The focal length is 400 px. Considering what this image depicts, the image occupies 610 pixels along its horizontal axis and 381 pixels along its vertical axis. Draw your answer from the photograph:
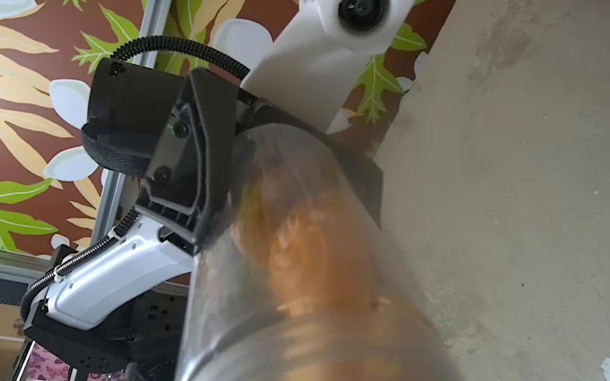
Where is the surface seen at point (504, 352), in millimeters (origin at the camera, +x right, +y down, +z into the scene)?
(196, 149, 406)

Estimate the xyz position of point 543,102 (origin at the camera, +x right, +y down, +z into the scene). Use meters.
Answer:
(0.250, -0.087, 0.437)

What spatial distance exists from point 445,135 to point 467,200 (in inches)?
4.10

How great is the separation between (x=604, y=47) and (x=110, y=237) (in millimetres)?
482

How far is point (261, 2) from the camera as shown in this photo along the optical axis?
0.603m

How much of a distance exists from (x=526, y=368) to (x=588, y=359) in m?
0.057

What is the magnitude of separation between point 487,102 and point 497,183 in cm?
10.5

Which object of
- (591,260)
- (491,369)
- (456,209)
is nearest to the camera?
(591,260)

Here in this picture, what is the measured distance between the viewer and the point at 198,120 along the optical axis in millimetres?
153

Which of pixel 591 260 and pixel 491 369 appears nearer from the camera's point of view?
pixel 591 260

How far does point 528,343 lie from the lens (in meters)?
0.387

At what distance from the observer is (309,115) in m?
0.205

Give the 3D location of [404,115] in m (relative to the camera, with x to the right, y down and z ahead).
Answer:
(0.161, -0.113, 0.667)

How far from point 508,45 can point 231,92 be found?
0.452 metres

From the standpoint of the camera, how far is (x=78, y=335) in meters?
0.405

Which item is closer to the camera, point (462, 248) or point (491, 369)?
point (491, 369)

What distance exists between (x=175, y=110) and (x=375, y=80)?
58.7cm

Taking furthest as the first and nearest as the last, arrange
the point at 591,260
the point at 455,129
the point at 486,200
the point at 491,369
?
1. the point at 455,129
2. the point at 486,200
3. the point at 491,369
4. the point at 591,260

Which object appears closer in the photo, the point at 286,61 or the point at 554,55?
the point at 286,61

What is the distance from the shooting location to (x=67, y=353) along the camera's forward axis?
0.409m

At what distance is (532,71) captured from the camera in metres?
0.460

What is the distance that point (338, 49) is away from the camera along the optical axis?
184 millimetres

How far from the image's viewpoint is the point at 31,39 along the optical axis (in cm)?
54.9
